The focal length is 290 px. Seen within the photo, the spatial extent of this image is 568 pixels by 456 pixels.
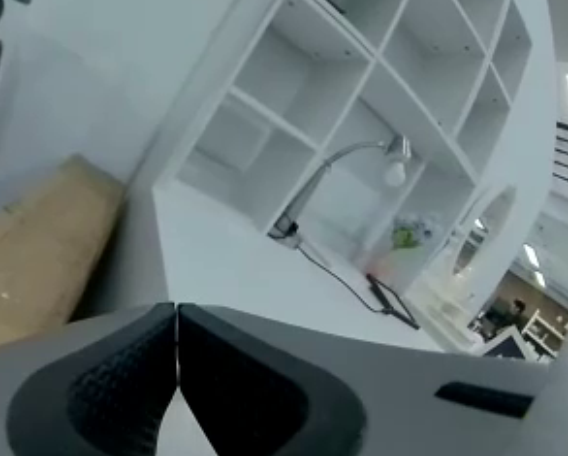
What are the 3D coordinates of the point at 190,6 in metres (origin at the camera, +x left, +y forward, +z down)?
(0.201, 0.585, -0.561)

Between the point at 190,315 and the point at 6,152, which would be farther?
the point at 6,152

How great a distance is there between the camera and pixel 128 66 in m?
0.587

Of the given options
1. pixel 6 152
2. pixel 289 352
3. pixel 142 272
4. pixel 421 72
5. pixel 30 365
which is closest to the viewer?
pixel 30 365

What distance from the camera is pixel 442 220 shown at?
1.128 metres

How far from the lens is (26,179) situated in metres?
0.585

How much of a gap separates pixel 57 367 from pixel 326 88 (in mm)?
782

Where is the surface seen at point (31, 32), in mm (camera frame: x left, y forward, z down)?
(587, 423, -469)

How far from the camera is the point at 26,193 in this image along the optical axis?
0.334 metres

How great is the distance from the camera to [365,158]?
1079 millimetres

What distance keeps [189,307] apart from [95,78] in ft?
2.419

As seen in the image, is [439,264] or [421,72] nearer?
[421,72]

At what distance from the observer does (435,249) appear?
109.4 centimetres

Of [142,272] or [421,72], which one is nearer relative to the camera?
[142,272]

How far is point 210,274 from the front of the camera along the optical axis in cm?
40.9

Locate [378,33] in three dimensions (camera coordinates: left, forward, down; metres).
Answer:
(-0.257, 0.632, -0.439)

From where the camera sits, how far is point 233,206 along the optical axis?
31.71 inches

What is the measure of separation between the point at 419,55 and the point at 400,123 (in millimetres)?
283

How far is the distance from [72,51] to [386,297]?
117.3cm

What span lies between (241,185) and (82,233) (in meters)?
0.526

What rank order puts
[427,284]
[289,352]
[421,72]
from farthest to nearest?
[427,284] > [421,72] > [289,352]

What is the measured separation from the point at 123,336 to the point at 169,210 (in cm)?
44.4

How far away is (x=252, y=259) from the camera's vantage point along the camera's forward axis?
57.1 centimetres
